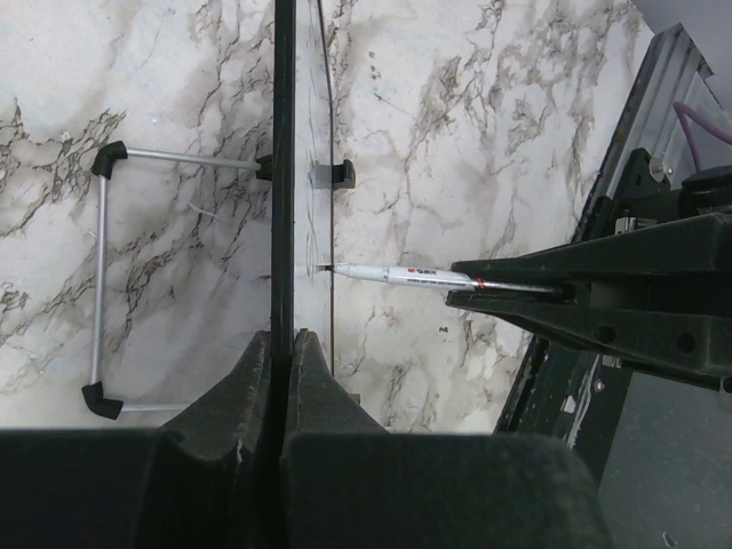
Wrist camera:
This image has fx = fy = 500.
What's the lateral misalignment of the marker relative to the jaws in cm? Number only. Positive means right. 8.0
How far must the jaws travel forward to reach the level of the marker in cm? Number only. 8.3
